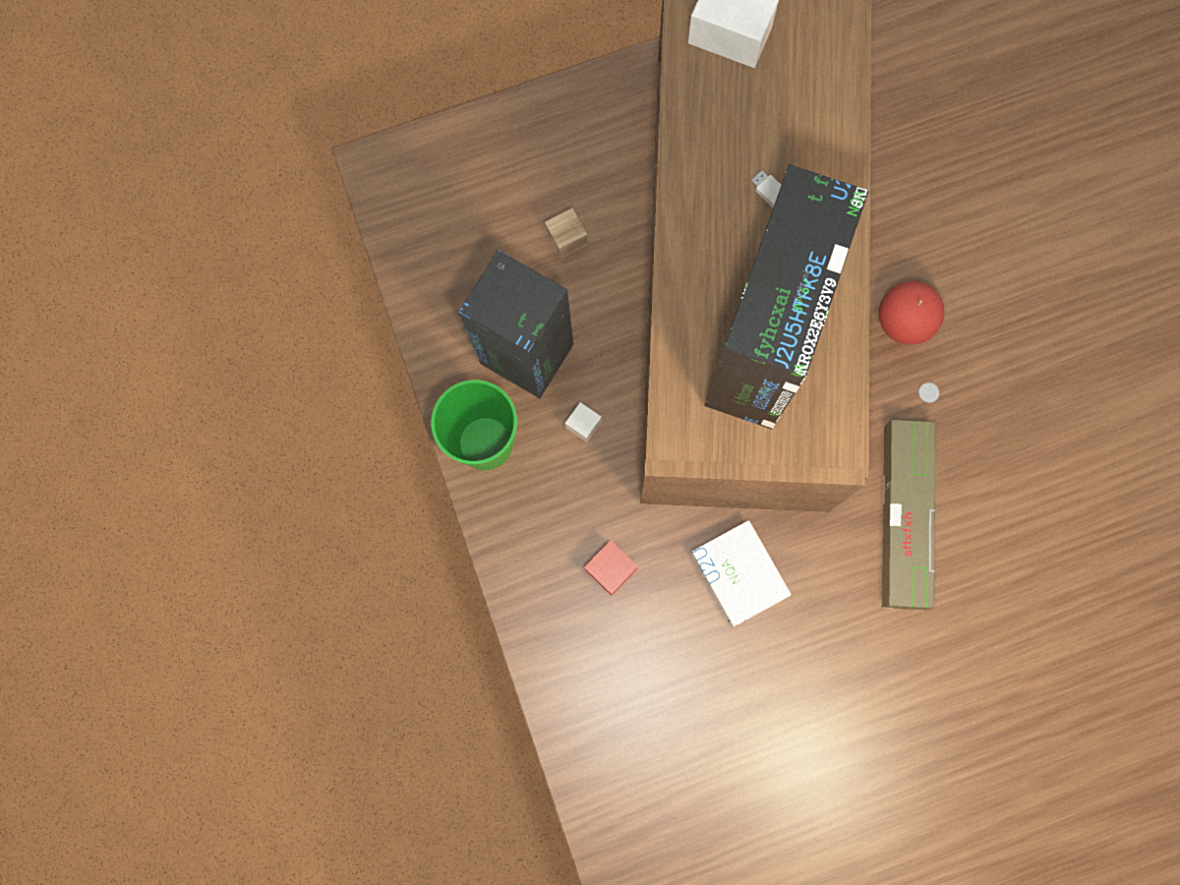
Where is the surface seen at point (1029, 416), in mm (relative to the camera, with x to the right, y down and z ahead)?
(460, -27, 1324)

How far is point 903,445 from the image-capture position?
4.211ft

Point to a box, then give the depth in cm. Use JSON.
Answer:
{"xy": [787, 296], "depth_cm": 94.7}

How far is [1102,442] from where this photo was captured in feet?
4.321

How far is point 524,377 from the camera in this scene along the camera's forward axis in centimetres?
126.7

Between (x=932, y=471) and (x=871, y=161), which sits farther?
(x=871, y=161)

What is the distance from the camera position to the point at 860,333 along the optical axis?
1.152 metres

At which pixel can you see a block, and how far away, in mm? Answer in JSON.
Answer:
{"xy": [583, 422], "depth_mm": 1302}

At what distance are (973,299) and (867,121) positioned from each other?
26.3 centimetres

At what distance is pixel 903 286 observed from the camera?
1.298 metres

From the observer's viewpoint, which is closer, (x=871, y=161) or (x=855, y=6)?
(x=855, y=6)

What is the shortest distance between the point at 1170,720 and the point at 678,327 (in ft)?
2.099

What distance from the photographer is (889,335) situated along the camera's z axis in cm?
131.4

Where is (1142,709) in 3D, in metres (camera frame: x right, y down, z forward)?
(0.554, 0.268, 1.267)

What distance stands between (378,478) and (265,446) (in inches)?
8.11

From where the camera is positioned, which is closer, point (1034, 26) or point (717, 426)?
point (717, 426)

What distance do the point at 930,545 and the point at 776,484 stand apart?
0.723ft

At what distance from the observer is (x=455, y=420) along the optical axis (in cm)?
128.7

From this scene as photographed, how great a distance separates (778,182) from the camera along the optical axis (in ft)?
3.841
